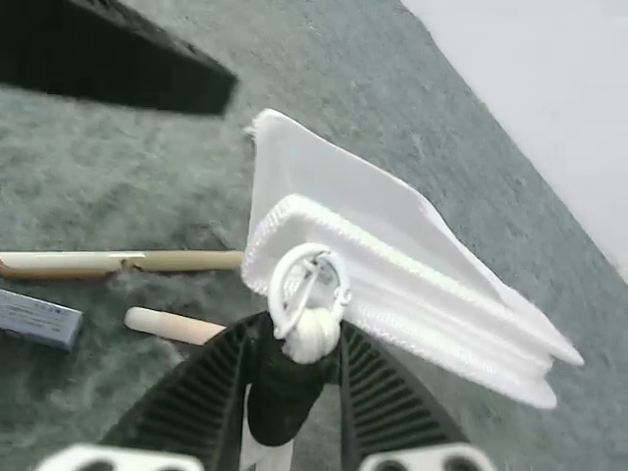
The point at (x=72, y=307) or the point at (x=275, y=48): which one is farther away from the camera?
The point at (x=275, y=48)
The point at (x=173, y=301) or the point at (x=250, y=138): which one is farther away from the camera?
The point at (x=250, y=138)
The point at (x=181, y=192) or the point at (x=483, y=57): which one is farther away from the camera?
The point at (x=483, y=57)
